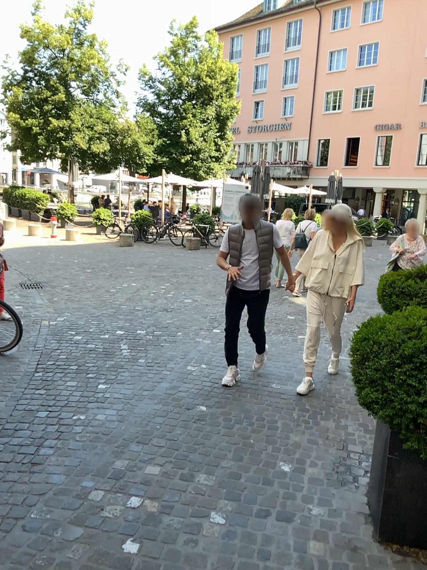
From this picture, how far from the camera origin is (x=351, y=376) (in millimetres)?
2494

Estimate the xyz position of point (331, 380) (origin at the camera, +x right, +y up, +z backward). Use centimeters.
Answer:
(112, -93, -455)

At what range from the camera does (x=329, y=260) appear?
4262 mm

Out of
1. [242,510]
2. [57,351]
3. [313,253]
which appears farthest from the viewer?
[57,351]

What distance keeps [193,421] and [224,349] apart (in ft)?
3.17

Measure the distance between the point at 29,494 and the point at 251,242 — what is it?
8.46ft

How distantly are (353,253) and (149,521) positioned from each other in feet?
9.24

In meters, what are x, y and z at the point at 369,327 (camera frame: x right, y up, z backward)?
(0.80, -0.23, -2.46)

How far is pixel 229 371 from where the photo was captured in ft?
14.1

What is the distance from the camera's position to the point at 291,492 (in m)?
2.73

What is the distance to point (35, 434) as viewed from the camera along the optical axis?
3.28 meters

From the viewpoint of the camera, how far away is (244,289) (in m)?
4.25

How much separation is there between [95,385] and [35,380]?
0.54 metres

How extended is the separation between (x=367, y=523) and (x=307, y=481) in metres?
0.46

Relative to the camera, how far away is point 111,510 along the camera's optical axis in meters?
2.49

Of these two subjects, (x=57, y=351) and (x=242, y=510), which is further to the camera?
(x=57, y=351)

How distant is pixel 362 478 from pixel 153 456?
4.29ft

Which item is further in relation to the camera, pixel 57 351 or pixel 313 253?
pixel 57 351

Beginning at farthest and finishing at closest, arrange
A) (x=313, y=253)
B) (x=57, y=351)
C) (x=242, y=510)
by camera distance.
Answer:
(x=57, y=351), (x=313, y=253), (x=242, y=510)

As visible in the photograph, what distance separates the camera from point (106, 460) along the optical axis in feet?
9.72

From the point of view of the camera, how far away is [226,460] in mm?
3043

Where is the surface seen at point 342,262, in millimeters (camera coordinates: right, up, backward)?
(1143, 184, -4234)
